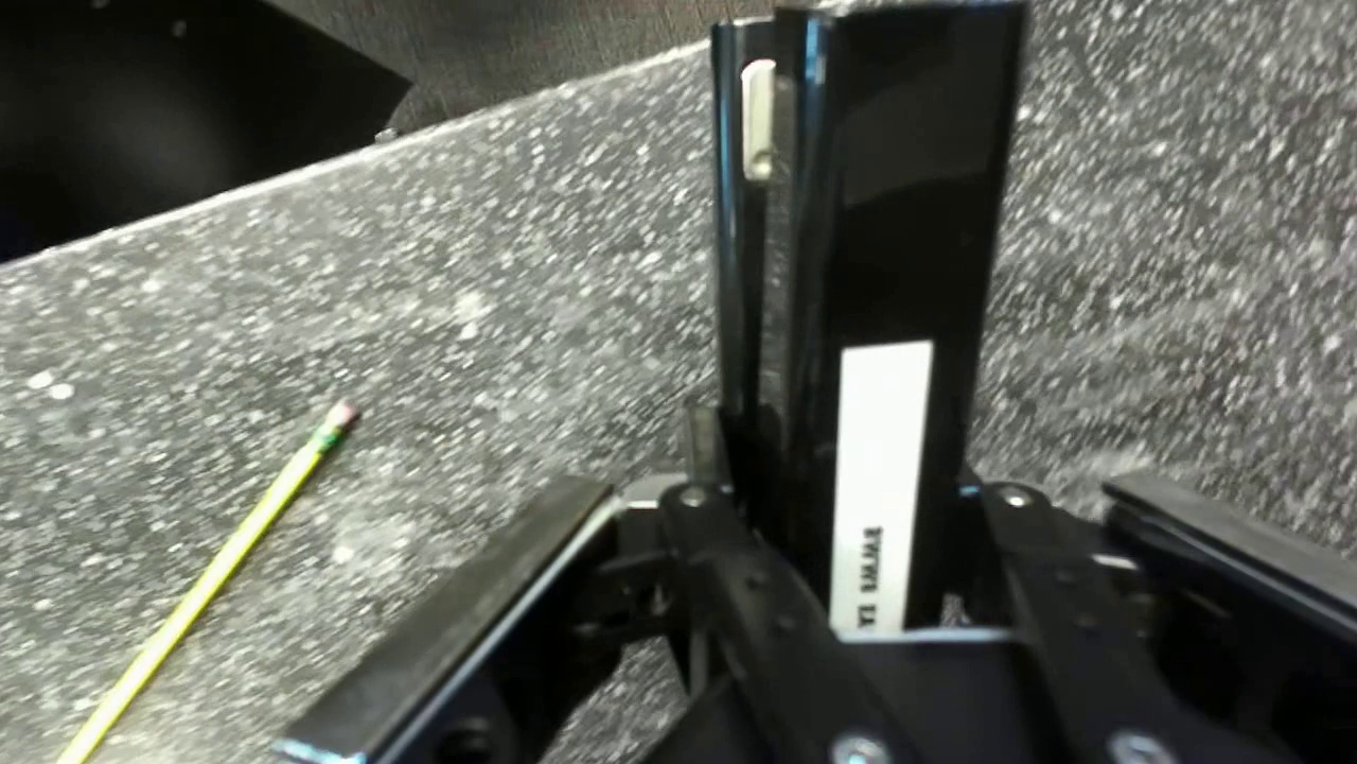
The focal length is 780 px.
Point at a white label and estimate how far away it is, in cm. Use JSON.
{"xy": [883, 378], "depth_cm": 11.0}
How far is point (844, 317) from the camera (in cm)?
10.5
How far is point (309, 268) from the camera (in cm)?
27.2
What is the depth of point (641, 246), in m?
0.279
